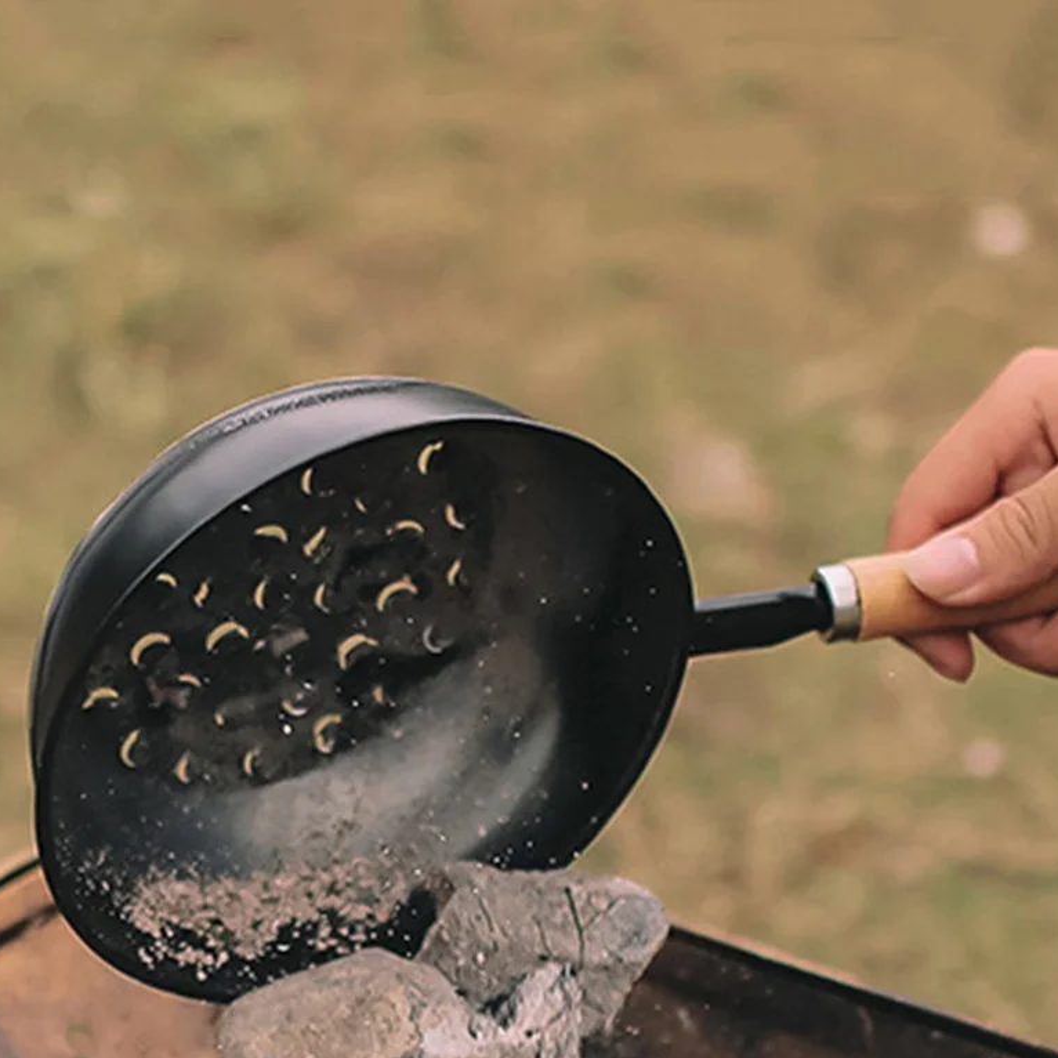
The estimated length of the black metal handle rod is 1.5 inches.
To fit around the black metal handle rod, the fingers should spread 0.6 inches.
